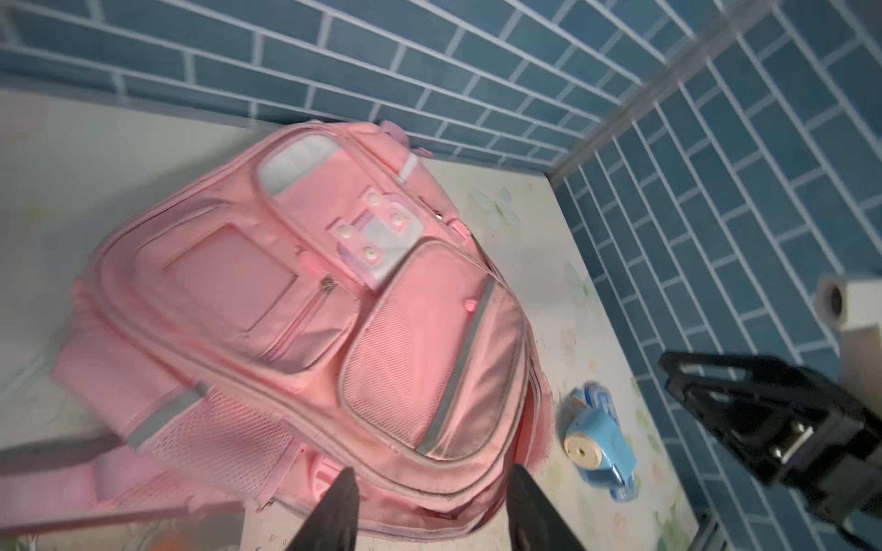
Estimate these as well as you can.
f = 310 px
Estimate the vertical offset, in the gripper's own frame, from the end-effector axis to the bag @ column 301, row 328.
5.3 cm down

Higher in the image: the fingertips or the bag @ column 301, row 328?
the bag @ column 301, row 328

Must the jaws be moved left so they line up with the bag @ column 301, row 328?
yes

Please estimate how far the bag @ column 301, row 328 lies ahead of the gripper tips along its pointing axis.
17.1 cm

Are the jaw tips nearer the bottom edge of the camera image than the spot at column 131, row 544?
no

